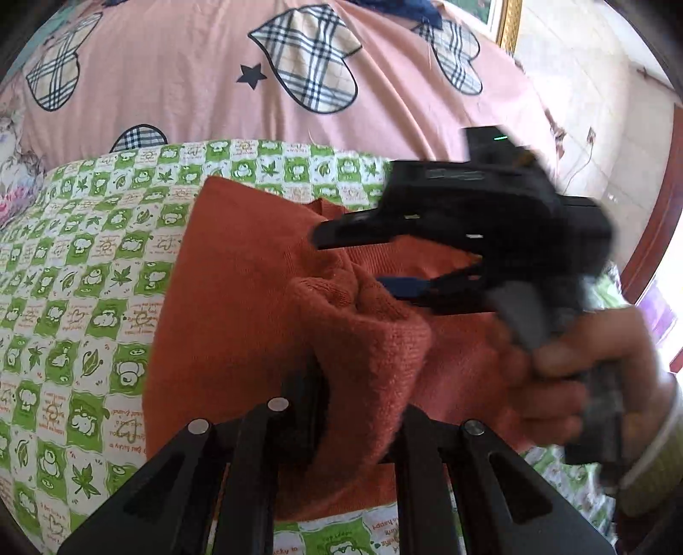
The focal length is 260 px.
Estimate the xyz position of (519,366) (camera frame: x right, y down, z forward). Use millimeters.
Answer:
(97, 42, 110)

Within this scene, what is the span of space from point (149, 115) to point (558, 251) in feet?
1.696

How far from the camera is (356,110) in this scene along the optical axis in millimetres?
369

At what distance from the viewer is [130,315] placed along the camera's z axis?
178 mm

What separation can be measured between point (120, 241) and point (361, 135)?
39.9cm

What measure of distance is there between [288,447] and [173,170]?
15.93 inches

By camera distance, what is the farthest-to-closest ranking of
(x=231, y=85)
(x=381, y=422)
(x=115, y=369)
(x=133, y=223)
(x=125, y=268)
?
1. (x=231, y=85)
2. (x=133, y=223)
3. (x=125, y=268)
4. (x=115, y=369)
5. (x=381, y=422)

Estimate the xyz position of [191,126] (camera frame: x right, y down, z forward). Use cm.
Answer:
(-23.2, -25.9, 32.1)

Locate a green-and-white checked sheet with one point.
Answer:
(77, 273)

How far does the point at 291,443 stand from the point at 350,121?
1.480 feet

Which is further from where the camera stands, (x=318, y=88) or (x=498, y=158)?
(x=318, y=88)

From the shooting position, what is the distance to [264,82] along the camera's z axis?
30.1 cm

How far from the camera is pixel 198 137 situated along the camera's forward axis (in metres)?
0.338

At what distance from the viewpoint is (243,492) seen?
0.144 ft

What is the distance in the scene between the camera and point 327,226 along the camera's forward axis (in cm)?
15.6

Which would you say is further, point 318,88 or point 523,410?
point 318,88

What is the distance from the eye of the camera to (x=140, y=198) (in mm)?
271

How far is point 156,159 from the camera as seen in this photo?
30.3 centimetres

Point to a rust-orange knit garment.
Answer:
(239, 281)
